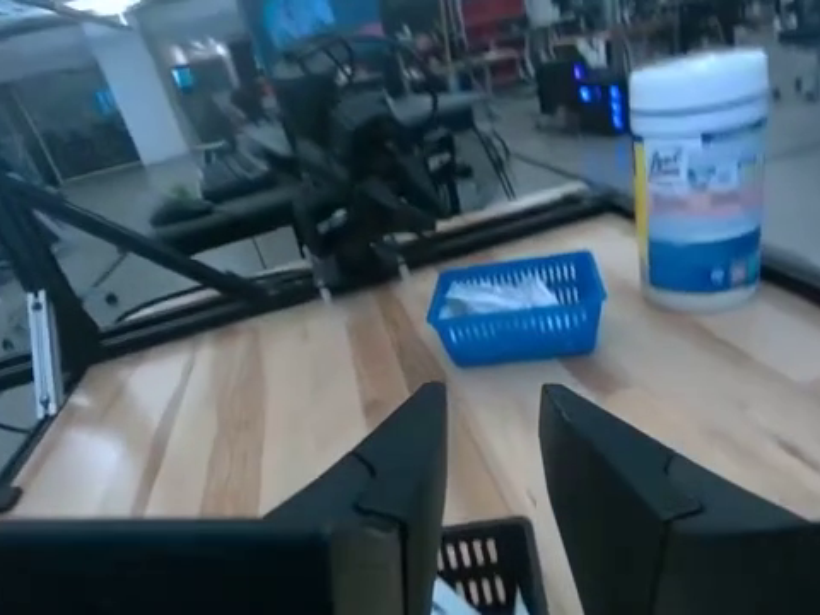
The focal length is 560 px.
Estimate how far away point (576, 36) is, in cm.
336.6
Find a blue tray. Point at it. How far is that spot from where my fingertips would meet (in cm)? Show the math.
Where the fingertips would meet: at (499, 406), depth ≈ 10.9 cm
Blue tray: at (540, 332), depth ≈ 46.9 cm
Forward = object depth − fingertip depth = 46.9 − 10.9 = 36.0 cm
Right of the fingertips ≈ 7.0 cm
Down from the fingertips ≈ -0.2 cm
Total distance = √(forward² + right² + down²) = √(36.0² + 7.0² + (-0.2)²) = 36.7 cm
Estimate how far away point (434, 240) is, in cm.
77.8
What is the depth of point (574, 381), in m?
0.453
